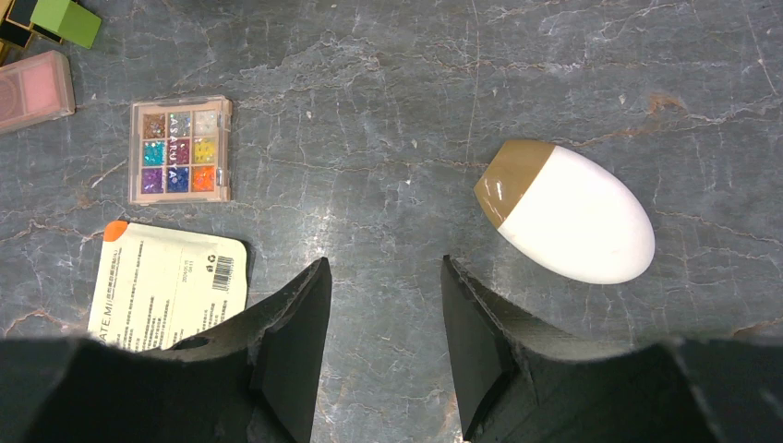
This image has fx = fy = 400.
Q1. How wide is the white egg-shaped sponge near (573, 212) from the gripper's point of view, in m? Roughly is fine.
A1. The white egg-shaped sponge near (573, 212): about 0.06m.

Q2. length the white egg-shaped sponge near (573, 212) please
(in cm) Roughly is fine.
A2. Roughly 10cm at its longest.

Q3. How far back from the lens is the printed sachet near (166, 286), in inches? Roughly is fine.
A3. Maybe 11in.

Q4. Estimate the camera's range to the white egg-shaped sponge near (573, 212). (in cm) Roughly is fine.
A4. 21cm from the camera.

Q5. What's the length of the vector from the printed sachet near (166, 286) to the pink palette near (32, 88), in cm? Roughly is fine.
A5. Somewhere around 18cm.

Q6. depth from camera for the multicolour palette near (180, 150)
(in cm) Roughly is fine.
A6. It's 27cm away.

